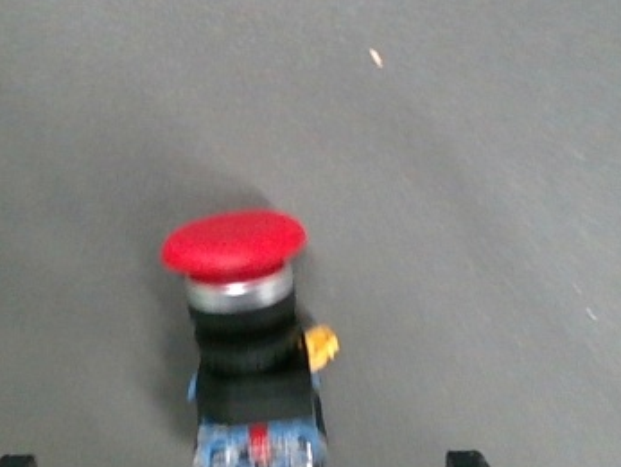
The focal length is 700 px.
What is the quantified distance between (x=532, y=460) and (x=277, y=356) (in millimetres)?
102

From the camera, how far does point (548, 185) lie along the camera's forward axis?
0.211 m

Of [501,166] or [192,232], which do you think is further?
[501,166]

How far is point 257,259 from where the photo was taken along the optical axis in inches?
6.96

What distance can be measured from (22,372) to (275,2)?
0.135 m

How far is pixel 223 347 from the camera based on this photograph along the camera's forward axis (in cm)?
18.5

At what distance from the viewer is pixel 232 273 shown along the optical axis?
0.583ft

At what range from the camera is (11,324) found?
209 mm

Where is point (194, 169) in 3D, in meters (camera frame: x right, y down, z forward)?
(-0.034, -0.019, 0.202)

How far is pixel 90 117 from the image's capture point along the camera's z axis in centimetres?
19.7

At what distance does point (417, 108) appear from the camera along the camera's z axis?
0.666ft

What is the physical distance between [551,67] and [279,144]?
82mm

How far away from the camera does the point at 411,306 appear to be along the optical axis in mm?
216

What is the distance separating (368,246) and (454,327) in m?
0.038

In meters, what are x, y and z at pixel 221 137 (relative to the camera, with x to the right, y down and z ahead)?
(-0.026, -0.028, 0.201)

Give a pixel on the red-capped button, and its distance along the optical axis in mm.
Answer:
(246,356), 184 mm
